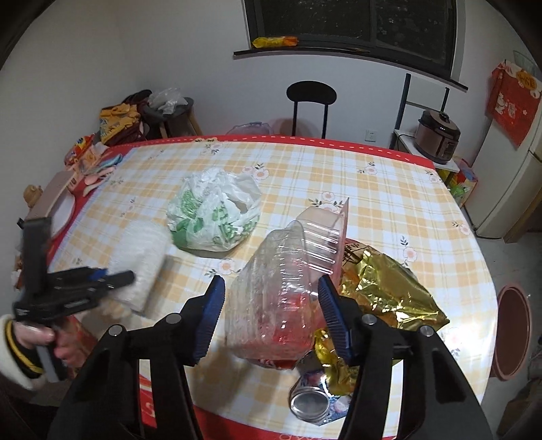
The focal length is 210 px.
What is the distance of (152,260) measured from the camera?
24.1 cm

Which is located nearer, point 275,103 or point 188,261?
point 188,261

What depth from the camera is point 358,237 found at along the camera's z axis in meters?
0.341

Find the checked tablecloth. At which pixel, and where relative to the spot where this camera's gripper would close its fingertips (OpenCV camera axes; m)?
(390, 196), offset (0.255, -0.097, 0.259)

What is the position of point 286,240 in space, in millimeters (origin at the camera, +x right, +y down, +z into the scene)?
(13, 12, 162)

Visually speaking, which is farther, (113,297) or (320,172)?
(320,172)

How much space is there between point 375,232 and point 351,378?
263 mm

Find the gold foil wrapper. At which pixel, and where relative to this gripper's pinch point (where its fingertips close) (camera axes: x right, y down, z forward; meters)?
(390, 294), offset (0.108, 0.027, 0.029)

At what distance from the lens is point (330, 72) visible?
0.938m

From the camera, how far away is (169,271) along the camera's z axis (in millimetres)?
336

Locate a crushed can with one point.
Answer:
[310, 403]

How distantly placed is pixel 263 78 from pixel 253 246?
1.128m

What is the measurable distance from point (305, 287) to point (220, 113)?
1.388m

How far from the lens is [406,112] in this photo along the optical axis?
1022 mm

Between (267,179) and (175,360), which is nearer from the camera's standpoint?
(175,360)

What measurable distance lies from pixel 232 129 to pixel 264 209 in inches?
43.37

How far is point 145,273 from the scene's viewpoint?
0.229 meters

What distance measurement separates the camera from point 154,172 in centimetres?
52.6

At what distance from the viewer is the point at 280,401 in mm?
202

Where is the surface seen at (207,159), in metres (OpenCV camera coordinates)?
(-0.168, -0.177, 0.525)
